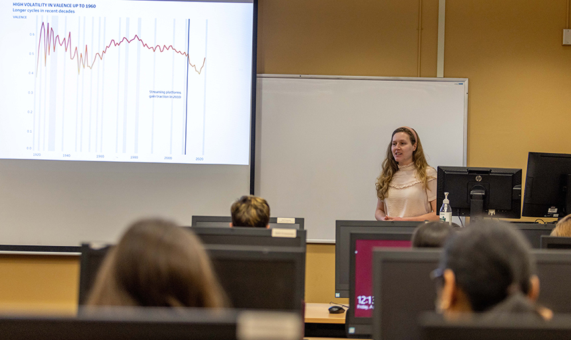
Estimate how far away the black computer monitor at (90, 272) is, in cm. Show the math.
Endpoints: (106, 244), (79, 305)
Real size ≈ 26.3 cm
Size in pixels = √((106 - 79)² + (305 - 244)²) = 67 px
Focal length ≈ 1210 px
Depth = focal length × real size / size in pixels = 1210 × 26.3 / 67 = 475.0 cm
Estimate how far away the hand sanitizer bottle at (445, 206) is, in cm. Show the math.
Endpoints: (445, 192), (445, 222)
Real size ≈ 18.3 cm
Size in pixels = 222 - 192 = 30 px
Depth = focal length × real size / size in pixels = 1210 × 18.3 / 30 = 738.1 cm
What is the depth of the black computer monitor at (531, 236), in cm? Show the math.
Endpoints: (510, 222), (555, 224)
Real size ≈ 25.3 cm
Size in pixels = √((555 - 510)² + (224 - 222)²) = 45 px
Depth = focal length × real size / size in pixels = 1210 × 25.3 / 45 = 680.3 cm
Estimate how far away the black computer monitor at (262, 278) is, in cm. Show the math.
Endpoints: (206, 250), (305, 253)
Real size ≈ 35.1 cm
Size in pixels = √((305 - 206)² + (253 - 250)²) = 99 px
Depth = focal length × real size / size in pixels = 1210 × 35.1 / 99 = 429.0 cm
